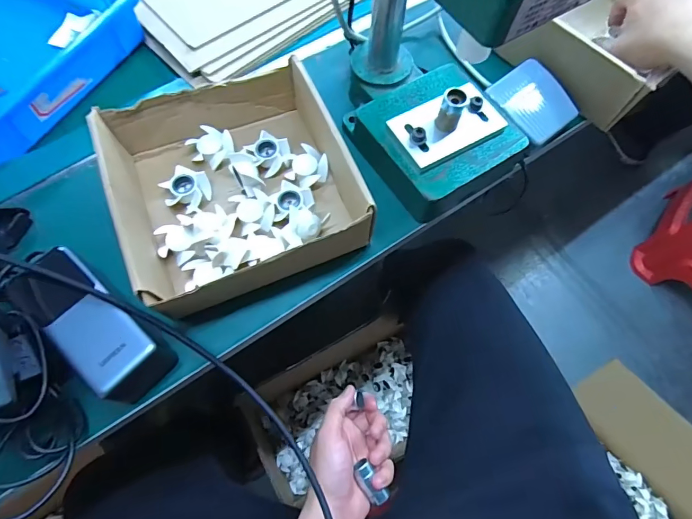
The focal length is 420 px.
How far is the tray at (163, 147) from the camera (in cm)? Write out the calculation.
Opposite edges: (113, 226), (353, 159)
Actual size ≈ 23.2 cm
Size in pixels = √((353 − 113)² + (226 − 159)²) = 249 px
Depth = focal length × actual size / size in pixels = 420 × 23.2 / 249 = 39.1 cm
